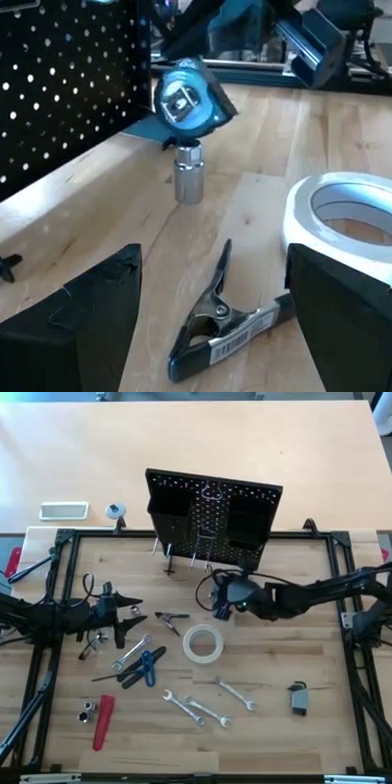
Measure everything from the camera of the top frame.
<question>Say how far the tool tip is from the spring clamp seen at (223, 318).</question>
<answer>10.1 centimetres</answer>
